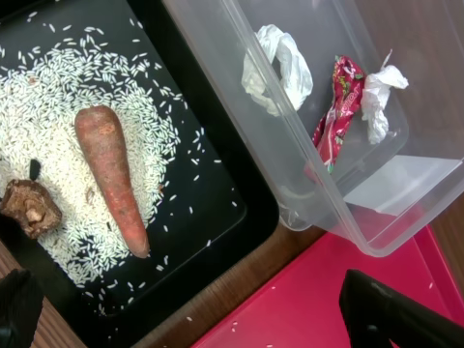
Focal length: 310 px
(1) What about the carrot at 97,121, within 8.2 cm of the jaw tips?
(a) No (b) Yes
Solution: a
